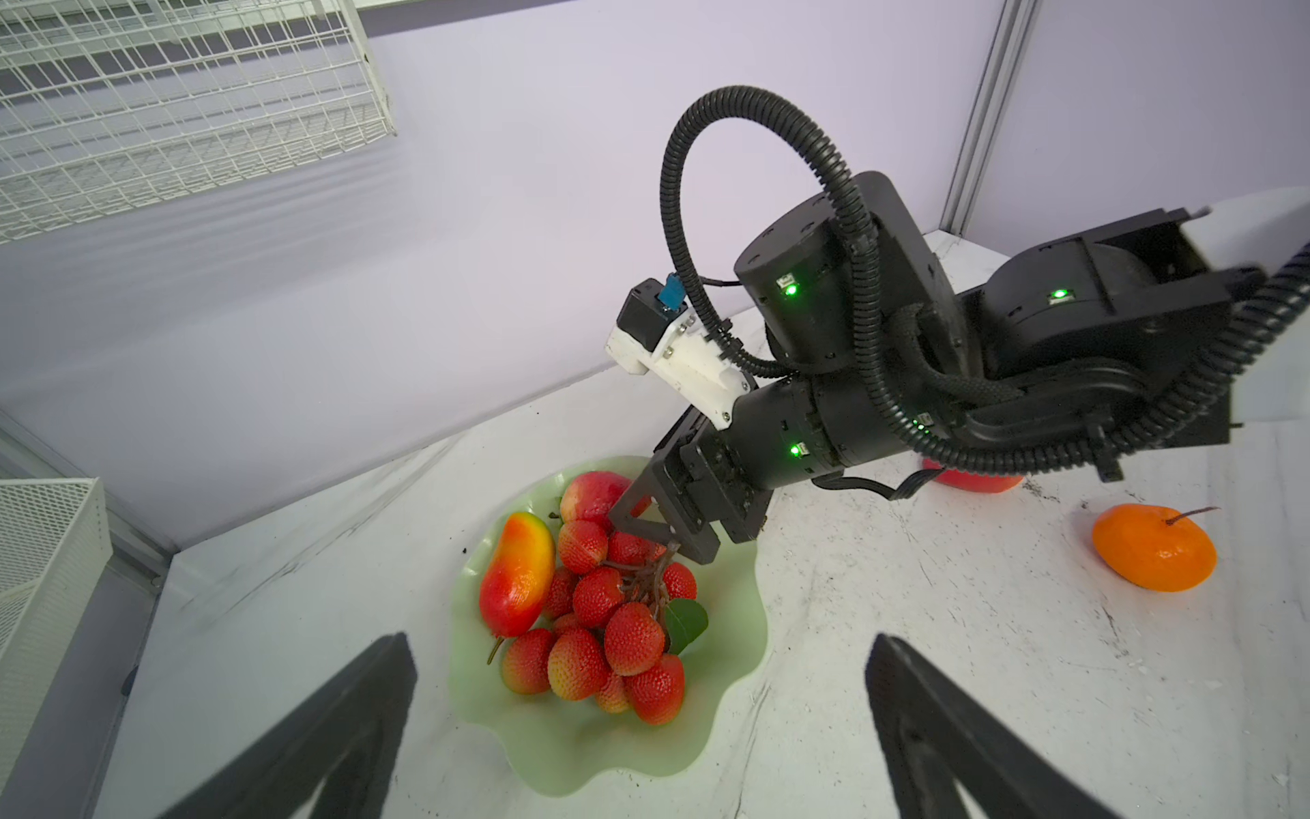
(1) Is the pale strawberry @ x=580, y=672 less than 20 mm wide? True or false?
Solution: false
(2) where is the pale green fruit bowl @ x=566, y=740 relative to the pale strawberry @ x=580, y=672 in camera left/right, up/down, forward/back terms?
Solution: left 7 mm, then down 36 mm, then back 6 mm
